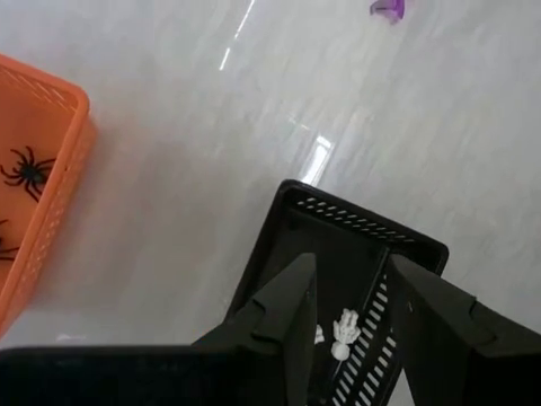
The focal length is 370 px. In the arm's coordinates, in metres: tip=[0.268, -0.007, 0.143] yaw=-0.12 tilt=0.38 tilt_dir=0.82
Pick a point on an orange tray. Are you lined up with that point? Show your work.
Orange tray: at (21, 108)
Going straight down, the gripper lands at: (288, 225)
Offset right in the image ≈ -0.154 m
Offset up in the image ≈ 0.071 m
Image right, in the arm's axes = (cos(yaw), sin(yaw)) = (cos(-0.12), sin(-0.12)) = (0.993, -0.120)
Image up, in the arm's axes = (-sin(yaw), cos(yaw)) = (0.120, 0.993)
Move = offset right · image right + offset up · image up = -0.154 · (0.993, -0.120) + 0.071 · (0.120, 0.993) = (-0.144, 0.089) m
Goal = tip + move = (0.268, -0.007) + (-0.144, 0.089) = (0.124, 0.082) m
Length of the move = √((-0.144)² + 0.089²) = 0.169 m
Lined up (within 0.02 m)? 0.169 ≥ 0.02, so no
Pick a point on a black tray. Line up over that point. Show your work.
Black tray: at (315, 223)
Going straight down, the gripper lands at: (288, 225)
Offset right in the image ≈ 0.019 m
Offset up in the image ≈ 0.000 m
Image right, in the arm's axes = (cos(yaw), sin(yaw)) = (cos(-0.12), sin(-0.12)) = (0.993, -0.120)
Image up, in the arm's axes = (-sin(yaw), cos(yaw)) = (0.120, 0.993)
Move = offset right · image right + offset up · image up = 0.019 · (0.993, -0.120) + 0.000 · (0.120, 0.993) = (0.019, -0.002) m
Goal = tip + move = (0.268, -0.007) + (0.019, -0.002) = (0.287, -0.009) m
Length of the move = √(0.019² + (-0.002)²) = 0.019 m
Lined up to begin with (within 0.02 m)? 0.019 < 0.02, so yes
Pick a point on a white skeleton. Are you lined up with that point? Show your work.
White skeleton: at (347, 332)
Going straight down, the gripper lands at: (288, 225)
Offset right in the image ≈ 0.041 m
Offset up in the image ≈ -0.076 m
Image right, in the arm's axes = (cos(yaw), sin(yaw)) = (cos(-0.12), sin(-0.12)) = (0.993, -0.120)
Image up, in the arm's axes = (-sin(yaw), cos(yaw)) = (0.120, 0.993)
Move = offset right · image right + offset up · image up = 0.041 · (0.993, -0.120) + (-0.076) · (0.120, 0.993) = (0.032, -0.080) m
Goal = tip + move = (0.268, -0.007) + (0.032, -0.080) = (0.300, -0.087) m
Length of the move = √(0.032² + (-0.080)²) = 0.086 m
Lined up (within 0.02 m)? 0.086 ≥ 0.02, so no
